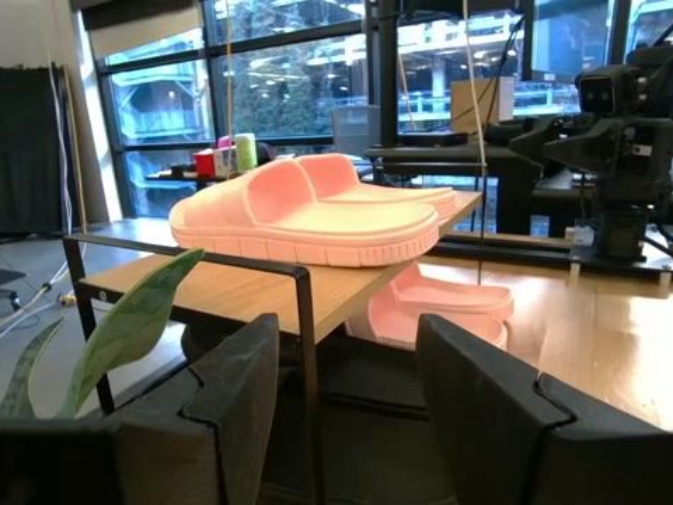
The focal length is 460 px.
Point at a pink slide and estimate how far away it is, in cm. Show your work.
Location: (257, 216)
Edge pixels: (184, 199), (438, 227)
Apparent size = sqrt((438 - 184)**2 + (227 - 199)**2) = 256 px
True size ~ 20.5 cm
Distance from the camera = focal length * true size / apparent size = 460 * 20.5 / 256 = 36.8 cm
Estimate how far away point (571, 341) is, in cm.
48.6
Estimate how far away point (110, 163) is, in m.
4.518
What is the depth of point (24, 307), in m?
2.954
